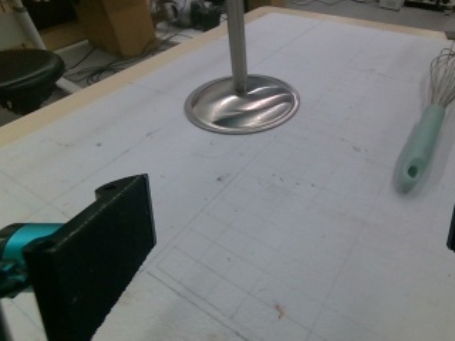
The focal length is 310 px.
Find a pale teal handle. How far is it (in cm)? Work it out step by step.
Pixel: (417, 152)
Edge pixels: (409, 143), (431, 152)
Size in the image = √((431 − 409)² + (152 − 143)²) = 24 px
True size ≈ 2.2 cm
Depth = focal length × true size / size in the image = 310 × 2.2 / 24 = 28.4 cm
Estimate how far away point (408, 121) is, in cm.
36.4
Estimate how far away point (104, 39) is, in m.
2.000
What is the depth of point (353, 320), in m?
0.198
